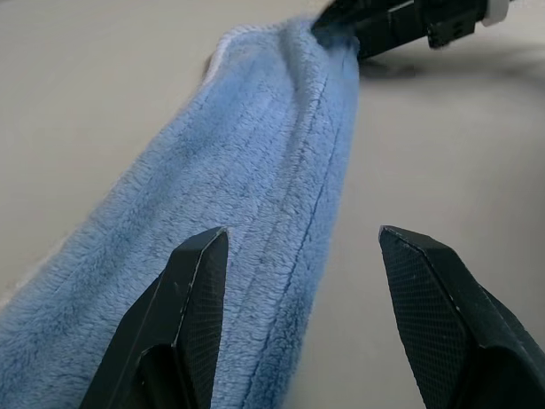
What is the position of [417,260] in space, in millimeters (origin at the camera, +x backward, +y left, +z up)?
(-78, -32, -12)

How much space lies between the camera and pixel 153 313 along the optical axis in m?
0.06

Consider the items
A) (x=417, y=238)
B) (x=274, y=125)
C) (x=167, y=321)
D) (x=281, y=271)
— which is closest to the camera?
(x=167, y=321)

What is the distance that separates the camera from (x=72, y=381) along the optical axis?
10.9 centimetres

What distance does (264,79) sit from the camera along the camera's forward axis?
232mm

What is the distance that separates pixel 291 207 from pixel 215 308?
0.07m

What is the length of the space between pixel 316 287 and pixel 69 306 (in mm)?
89

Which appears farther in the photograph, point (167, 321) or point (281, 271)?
point (281, 271)

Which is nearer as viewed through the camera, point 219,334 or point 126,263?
point 219,334

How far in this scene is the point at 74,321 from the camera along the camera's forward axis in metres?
0.12

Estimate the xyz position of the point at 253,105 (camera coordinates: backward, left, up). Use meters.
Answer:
(-0.212, 0.012, 0.060)

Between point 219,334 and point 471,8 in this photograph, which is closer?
point 219,334

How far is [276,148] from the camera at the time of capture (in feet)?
0.60

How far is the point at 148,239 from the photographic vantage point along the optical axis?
0.14 meters

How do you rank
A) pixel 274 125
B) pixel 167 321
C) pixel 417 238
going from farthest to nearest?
pixel 274 125 → pixel 417 238 → pixel 167 321

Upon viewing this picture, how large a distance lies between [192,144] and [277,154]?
0.147ft

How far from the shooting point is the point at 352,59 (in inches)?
9.58

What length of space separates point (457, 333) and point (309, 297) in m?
0.07

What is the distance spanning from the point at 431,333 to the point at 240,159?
0.414ft

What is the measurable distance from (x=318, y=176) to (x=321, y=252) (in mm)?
41

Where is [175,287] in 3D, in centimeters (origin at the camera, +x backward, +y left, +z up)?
(-6.9, 1.9, -1.6)

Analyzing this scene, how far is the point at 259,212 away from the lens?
152 mm

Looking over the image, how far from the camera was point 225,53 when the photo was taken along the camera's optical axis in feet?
0.85
